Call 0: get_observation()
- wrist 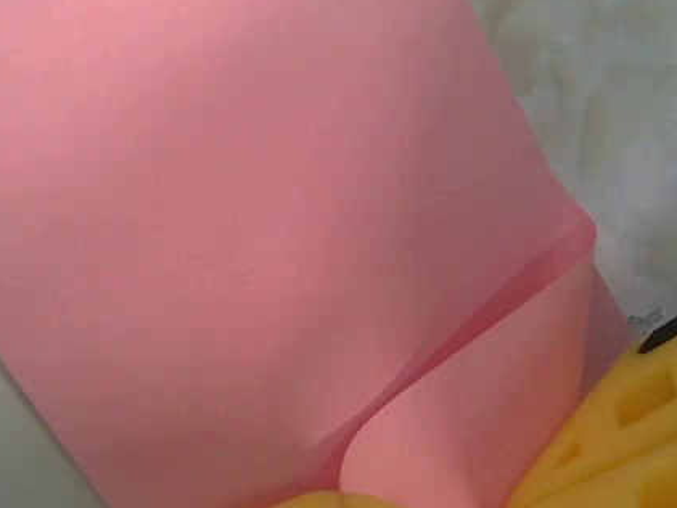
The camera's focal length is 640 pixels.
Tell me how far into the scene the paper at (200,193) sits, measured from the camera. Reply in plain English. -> Roughly 90 millimeters.
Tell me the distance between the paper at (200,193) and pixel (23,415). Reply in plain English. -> I'd say 37 millimeters.
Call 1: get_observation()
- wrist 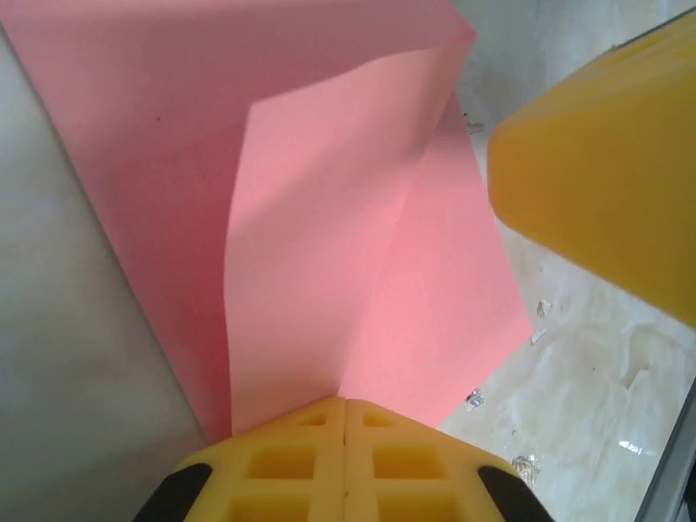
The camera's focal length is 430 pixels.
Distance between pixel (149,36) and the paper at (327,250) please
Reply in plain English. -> My estimate is 50 millimeters.
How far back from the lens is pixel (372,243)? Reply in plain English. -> I'd estimate 100 millimeters.
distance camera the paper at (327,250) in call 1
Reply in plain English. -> About 92 millimeters.
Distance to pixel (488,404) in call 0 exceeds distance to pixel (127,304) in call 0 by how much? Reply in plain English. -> Around 25 millimeters deeper.
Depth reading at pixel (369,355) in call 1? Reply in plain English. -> Estimated at 100 millimeters.
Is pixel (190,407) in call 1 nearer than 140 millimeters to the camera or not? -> Yes.
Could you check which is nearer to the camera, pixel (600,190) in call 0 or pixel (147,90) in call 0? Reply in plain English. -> Closer: pixel (147,90) in call 0
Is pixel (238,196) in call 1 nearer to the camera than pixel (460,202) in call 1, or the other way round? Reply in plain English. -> Going with pixel (238,196) in call 1.
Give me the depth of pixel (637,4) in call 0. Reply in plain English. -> About 139 millimeters.
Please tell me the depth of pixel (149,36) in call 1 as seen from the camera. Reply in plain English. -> 69 millimeters from the camera.
